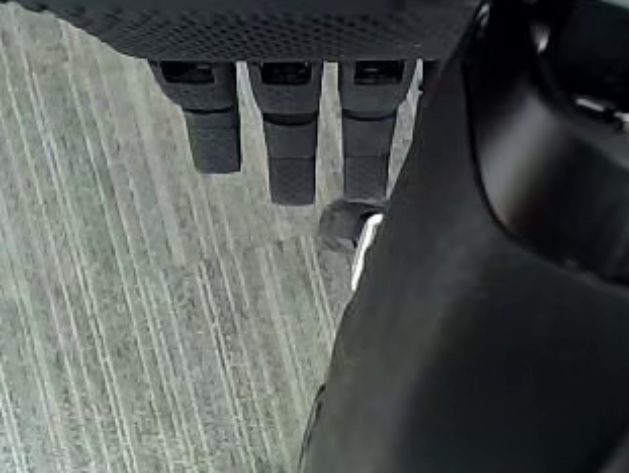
So how far is point [23, 403] from point [124, 469]? Give it in cm. Answer in JSON.
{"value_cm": 11.9}
Point [124, 469] — depth? Give it in cm. Answer in JSON.
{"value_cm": 63.1}
What's the camera depth reading for point [23, 403]? Give it in cm. Answer in JSON.
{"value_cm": 63.3}
From this vantage point, how far off is point [284, 93]? Give it in cm. Answer in JSON.
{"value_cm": 14.6}
hey which is further back, point [456, 96] or point [403, 93]
Answer in JSON.
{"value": "point [403, 93]"}
Find the distance between point [358, 11] and the camera. Give it in cm. Answer in JSON.
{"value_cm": 6.6}
need distance point [96, 308] to point [403, 93]
Give it in cm. Answer in JSON.
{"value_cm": 54.4}
